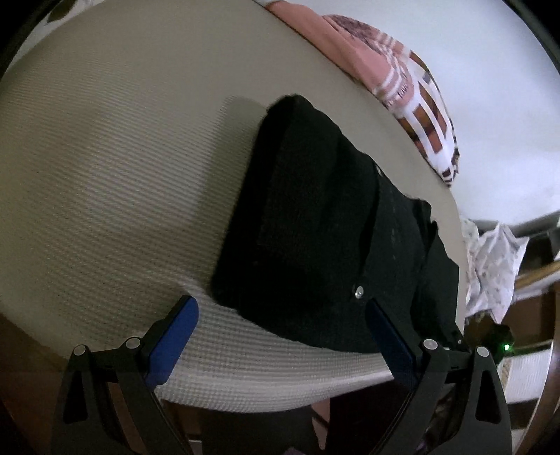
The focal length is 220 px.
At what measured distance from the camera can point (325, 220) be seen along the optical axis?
132 mm

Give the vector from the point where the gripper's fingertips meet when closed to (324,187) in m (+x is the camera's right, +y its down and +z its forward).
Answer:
(0.028, -0.065, 0.002)

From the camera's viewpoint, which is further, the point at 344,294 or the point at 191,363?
the point at 344,294

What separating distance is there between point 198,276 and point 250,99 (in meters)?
0.160

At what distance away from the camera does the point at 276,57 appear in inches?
8.28

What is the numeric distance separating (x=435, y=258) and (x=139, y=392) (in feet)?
1.257

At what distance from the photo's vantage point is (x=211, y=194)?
133 millimetres

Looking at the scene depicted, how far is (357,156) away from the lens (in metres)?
0.158

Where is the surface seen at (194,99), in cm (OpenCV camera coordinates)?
(-6.9, -10.9, 13.7)

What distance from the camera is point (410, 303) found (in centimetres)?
23.1

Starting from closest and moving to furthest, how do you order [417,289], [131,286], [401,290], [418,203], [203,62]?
1. [131,286]
2. [203,62]
3. [401,290]
4. [417,289]
5. [418,203]

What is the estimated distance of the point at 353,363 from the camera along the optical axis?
17.0 centimetres

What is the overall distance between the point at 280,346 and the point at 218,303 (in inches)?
2.13

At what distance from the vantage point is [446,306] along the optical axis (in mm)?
294

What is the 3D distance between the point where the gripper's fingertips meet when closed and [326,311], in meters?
0.034

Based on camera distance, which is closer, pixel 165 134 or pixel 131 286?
pixel 131 286

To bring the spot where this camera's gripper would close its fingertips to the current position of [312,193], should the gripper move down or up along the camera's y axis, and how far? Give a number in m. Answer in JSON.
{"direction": "up", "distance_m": 0.060}

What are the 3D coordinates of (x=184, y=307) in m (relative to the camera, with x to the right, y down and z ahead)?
(-0.046, 0.035, 0.093)

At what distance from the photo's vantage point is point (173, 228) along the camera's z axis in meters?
0.116

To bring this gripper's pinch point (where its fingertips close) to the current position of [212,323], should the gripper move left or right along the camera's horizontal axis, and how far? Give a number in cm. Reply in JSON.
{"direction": "left", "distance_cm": 4.0}

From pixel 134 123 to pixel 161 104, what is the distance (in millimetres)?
27

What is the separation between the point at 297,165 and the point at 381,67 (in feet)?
1.204

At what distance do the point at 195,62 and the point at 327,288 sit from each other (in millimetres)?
227

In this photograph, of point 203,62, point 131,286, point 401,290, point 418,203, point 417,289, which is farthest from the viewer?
point 418,203

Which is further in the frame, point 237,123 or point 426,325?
point 426,325

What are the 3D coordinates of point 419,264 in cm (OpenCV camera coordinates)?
(18.7, 3.9, 24.4)

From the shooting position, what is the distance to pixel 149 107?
0.379 feet
